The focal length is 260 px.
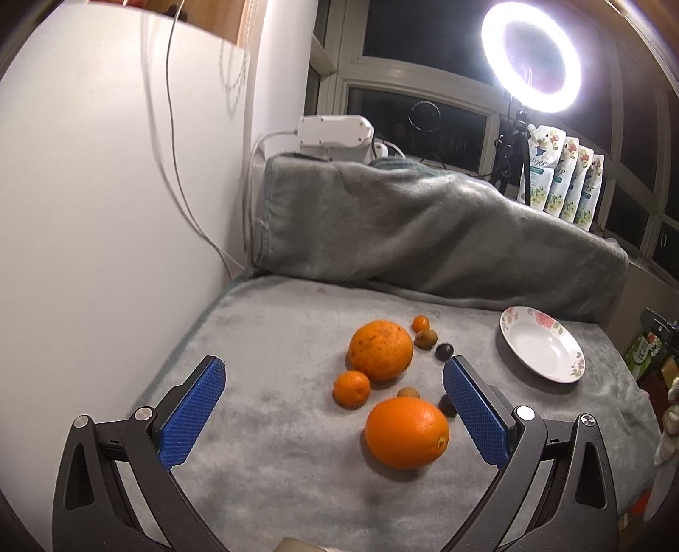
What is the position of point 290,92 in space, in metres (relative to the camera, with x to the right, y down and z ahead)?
(-0.098, -0.417, 0.459)

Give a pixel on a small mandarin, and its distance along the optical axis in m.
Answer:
(352, 388), 0.240 m

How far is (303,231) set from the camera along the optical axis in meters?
0.412

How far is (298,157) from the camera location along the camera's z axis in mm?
407

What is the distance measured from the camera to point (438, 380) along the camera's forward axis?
28.0 cm

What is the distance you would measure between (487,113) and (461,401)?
49.27 inches

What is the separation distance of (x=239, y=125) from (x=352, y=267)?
0.293 meters

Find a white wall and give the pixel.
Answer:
[97, 237]

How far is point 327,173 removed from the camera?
0.371m

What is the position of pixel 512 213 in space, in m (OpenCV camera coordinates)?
(0.287, -0.111, 0.341)

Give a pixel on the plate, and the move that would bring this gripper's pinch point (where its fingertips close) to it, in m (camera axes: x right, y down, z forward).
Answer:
(542,350), offset (0.341, 0.077, 0.187)

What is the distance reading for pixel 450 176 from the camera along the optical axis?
0.367 meters

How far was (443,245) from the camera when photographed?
0.387 m

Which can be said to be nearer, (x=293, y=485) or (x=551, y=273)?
(x=293, y=485)

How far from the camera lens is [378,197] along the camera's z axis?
0.360 m

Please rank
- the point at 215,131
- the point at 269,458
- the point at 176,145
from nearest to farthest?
the point at 269,458 → the point at 176,145 → the point at 215,131

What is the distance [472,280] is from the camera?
0.407 m

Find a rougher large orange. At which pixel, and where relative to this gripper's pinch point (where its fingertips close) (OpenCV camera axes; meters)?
[380,350], offset (0.048, 0.036, 0.132)

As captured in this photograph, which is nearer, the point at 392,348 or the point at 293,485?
the point at 293,485

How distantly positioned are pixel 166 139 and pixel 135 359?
0.766 ft

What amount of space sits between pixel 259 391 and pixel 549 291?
0.537m

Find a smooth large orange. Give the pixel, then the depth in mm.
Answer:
(407,433), 167 mm

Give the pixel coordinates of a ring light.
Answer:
(530, 66)
